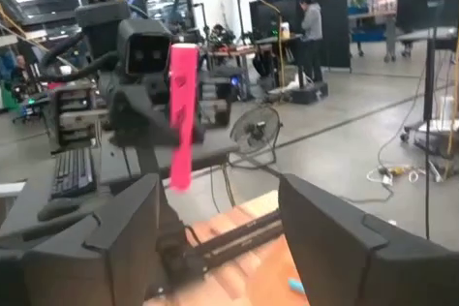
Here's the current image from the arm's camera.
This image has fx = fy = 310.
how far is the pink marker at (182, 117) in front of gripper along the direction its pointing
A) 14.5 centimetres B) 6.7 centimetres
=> A
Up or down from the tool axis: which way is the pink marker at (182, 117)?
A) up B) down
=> B
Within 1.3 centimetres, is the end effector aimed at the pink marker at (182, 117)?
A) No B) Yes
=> A
